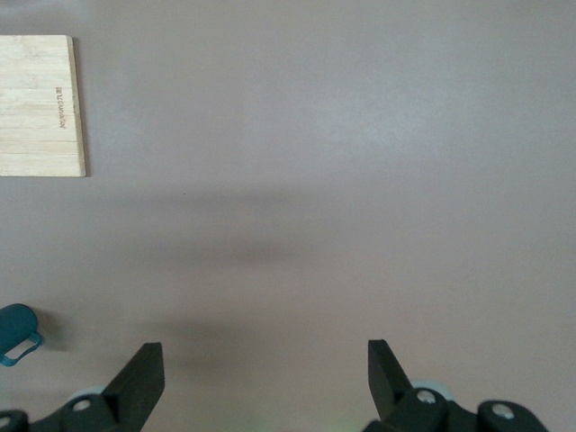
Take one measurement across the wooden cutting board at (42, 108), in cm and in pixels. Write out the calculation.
Physical span ≈ 23.4 cm
Endpoints: (42, 35), (42, 175)
Span in the image = 175 - 35 = 140 px
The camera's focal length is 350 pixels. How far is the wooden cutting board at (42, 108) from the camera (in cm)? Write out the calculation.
Depth = focal length · physical span / span in the image = 350 · 23.4 / 140 = 58.5 cm
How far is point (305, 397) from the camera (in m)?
0.69
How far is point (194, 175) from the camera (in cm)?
61.5
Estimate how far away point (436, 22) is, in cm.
53.7
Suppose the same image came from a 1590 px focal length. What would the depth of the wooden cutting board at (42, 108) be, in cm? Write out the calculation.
Depth = focal length · physical span / span in the image = 1590 · 23.4 / 140 = 265.8 cm
